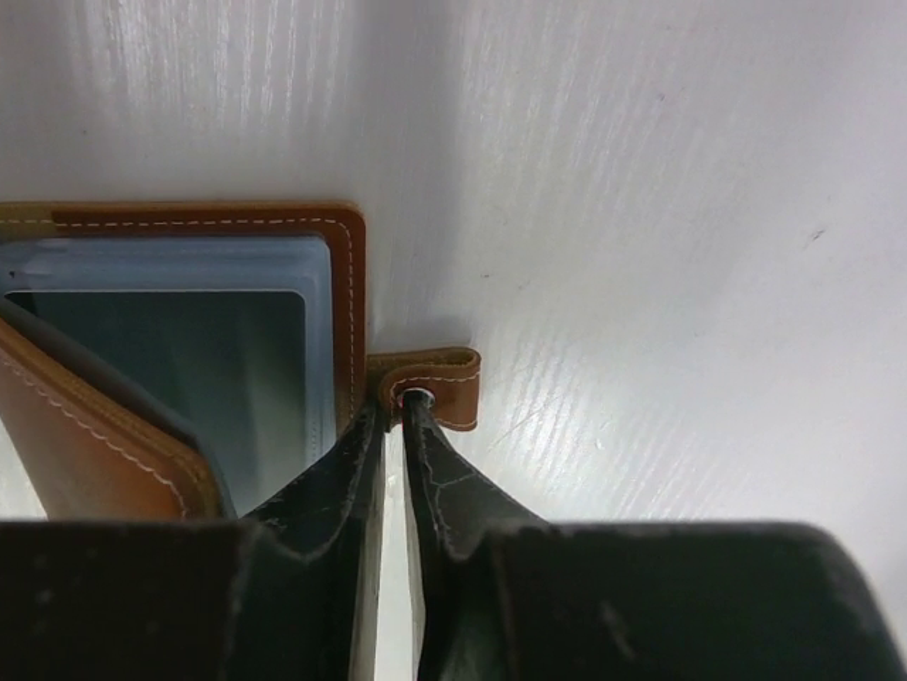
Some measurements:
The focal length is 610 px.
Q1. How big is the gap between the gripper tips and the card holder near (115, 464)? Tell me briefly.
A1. Measured at the fingertips, my distance to the card holder near (115, 464) is 2.7 inches.

